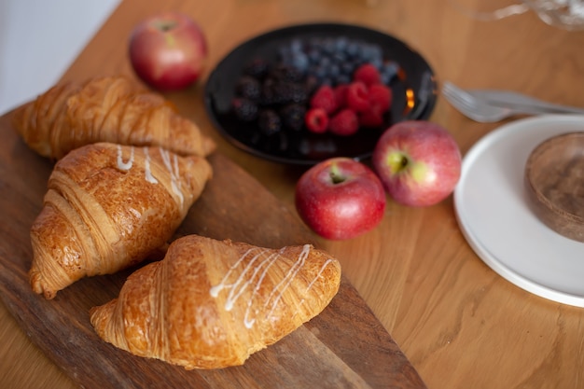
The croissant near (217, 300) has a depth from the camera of 56.7 centimeters.
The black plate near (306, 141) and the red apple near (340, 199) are 10.2 centimeters apart.
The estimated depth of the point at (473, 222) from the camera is 67.3 centimeters.
